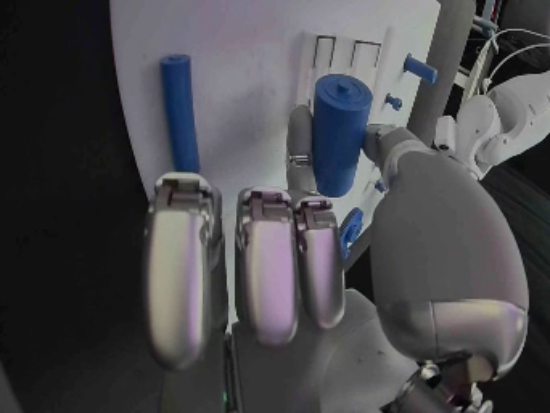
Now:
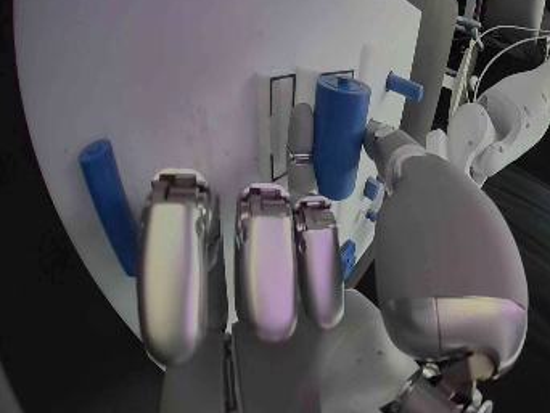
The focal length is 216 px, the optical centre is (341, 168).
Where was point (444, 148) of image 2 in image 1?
[452, 134]
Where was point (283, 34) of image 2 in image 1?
[327, 3]
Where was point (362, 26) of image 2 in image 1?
[389, 9]
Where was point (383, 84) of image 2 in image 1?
[401, 64]
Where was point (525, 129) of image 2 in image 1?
[529, 126]
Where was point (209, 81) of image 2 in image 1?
[269, 28]
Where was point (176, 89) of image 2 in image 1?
[243, 28]
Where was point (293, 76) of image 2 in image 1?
[333, 38]
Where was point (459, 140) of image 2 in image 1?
[466, 128]
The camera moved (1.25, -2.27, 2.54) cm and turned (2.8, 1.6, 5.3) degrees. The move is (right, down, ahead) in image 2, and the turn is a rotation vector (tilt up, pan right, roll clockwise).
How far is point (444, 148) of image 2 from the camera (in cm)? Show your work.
In image 1: (452, 134)
Lens distortion: too large to triangulate
Depth ≈ 32.6 cm
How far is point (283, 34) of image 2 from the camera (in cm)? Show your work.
In image 1: (327, 3)
Lens distortion: too large to triangulate
Depth ≈ 11.9 cm
